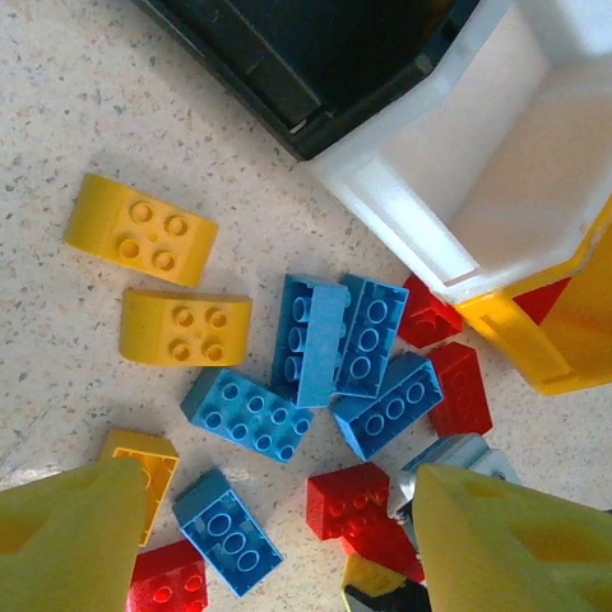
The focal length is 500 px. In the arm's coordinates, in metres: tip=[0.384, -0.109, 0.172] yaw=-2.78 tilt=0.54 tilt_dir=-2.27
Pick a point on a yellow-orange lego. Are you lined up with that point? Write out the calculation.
Yellow-orange lego: pixel (123, 226)
Where the gripper would land: (125, 317)
Gap right in the image ~ -0.001 m
Gap up in the image ~ 0.041 m
Image right, in the arm's axes = (cos(yaw), sin(yaw)) = (cos(-2.78), sin(-2.78)) = (-0.935, -0.354)
Image up, in the arm's axes = (-sin(yaw), cos(yaw)) = (0.354, -0.935)
Move = gap right * image right + gap up * image up = -0.001 * (-0.935, -0.354) + 0.041 * (0.354, -0.935) = (0.015, -0.038) m
Goal = tip + move = (0.384, -0.109) + (0.015, -0.038) = (0.399, -0.147) m
Length of the move = sqrt(0.015**2 + (-0.038)**2) = 0.041 m
Lined up (within 0.02 m)? 0.041 >= 0.02, so no
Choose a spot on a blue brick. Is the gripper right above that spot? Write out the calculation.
Blue brick: pixel (216, 522)
Where the gripper would land: (125, 317)
Gap right in the image ~ 0.037 m
Gap up in the image ~ -0.114 m
Image right, in the arm's axes = (cos(yaw), sin(yaw)) = (cos(-2.78), sin(-2.78)) = (-0.935, -0.354)
Image up, in the arm's axes = (-sin(yaw), cos(yaw)) = (0.354, -0.935)
Move = gap right * image right + gap up * image up = 0.037 * (-0.935, -0.354) + (-0.114) * (0.354, -0.935) = (-0.075, 0.093) m
Goal = tip + move = (0.384, -0.109) + (-0.075, 0.093) = (0.309, -0.016) m
Length of the move = sqrt((-0.075)**2 + 0.093**2) = 0.119 m
Lined up (within 0.02 m)? 0.119 >= 0.02, so no
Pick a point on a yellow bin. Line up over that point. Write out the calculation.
Yellow bin: pixel (610, 330)
Where the gripper would land: (125, 317)
Gap right in the image ~ 0.302 m
Gap up in the image ~ -0.035 m
Image right, in the arm's axes = (cos(yaw), sin(yaw)) = (cos(-2.78), sin(-2.78)) = (-0.935, -0.354)
Image up, in the arm's axes = (-sin(yaw), cos(yaw)) = (0.354, -0.935)
Move = gap right * image right + gap up * image up = 0.302 * (-0.935, -0.354) + (-0.035) * (0.354, -0.935) = (-0.295, -0.074) m
Goal = tip + move = (0.384, -0.109) + (-0.295, -0.074) = (0.089, -0.183) m
Length of the move = sqrt((-0.295)**2 + (-0.074)**2) = 0.304 m
Already lined up (within 0.02 m)? 0.304 >= 0.02, so no
